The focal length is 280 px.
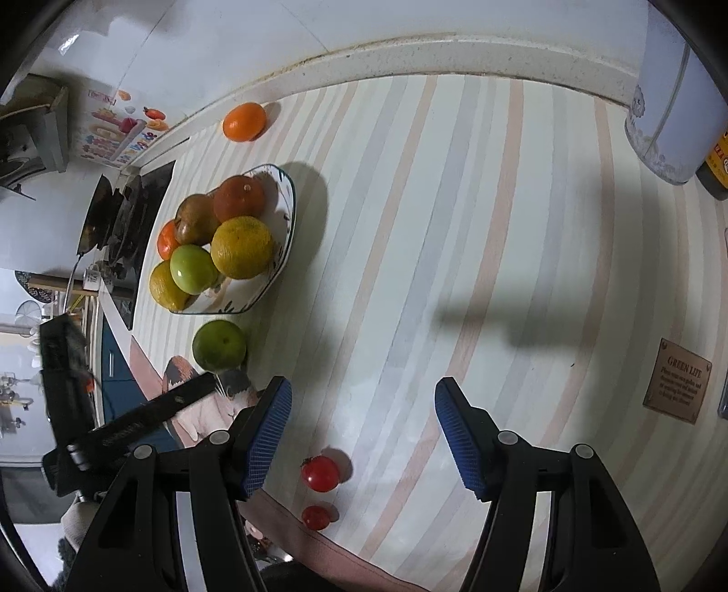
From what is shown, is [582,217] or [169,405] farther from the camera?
[169,405]

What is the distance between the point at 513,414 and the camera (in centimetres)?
16.3

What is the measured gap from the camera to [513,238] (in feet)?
0.572

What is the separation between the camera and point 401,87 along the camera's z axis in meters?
0.225

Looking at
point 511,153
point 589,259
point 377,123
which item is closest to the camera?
point 589,259

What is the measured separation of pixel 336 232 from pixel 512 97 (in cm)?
21.3

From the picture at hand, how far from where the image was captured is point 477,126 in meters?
0.189

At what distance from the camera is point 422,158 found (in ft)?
0.691

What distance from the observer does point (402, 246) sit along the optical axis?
213 millimetres

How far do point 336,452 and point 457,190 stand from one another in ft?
0.783

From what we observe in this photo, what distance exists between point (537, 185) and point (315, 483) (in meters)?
0.291

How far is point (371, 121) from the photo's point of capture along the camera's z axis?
0.781 feet

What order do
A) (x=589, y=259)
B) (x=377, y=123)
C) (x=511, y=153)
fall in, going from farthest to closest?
(x=377, y=123) > (x=511, y=153) > (x=589, y=259)

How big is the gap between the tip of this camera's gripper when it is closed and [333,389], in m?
0.106

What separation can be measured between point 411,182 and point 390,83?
0.467 feet

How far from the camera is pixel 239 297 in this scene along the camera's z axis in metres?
0.267

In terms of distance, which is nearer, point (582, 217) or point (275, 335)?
point (582, 217)

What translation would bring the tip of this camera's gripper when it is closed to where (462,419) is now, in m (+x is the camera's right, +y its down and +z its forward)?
(0.031, -0.002, -0.049)

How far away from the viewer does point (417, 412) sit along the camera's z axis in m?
0.195

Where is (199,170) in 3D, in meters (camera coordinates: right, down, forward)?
(-0.286, -0.245, 0.394)

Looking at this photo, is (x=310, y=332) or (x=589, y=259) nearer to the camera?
(x=589, y=259)

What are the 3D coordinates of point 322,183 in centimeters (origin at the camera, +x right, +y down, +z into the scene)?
(-3.8, -12.4, 25.6)

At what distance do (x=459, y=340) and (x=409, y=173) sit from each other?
14.2cm

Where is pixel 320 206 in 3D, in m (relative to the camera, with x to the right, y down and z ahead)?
(-0.039, -0.098, 0.254)

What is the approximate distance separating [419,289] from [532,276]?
0.274 feet

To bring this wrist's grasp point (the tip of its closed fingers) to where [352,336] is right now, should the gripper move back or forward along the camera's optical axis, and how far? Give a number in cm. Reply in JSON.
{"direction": "forward", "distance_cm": 9.6}

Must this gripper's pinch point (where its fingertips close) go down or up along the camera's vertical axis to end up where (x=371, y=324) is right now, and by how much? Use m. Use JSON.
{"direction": "up", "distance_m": 0.025}
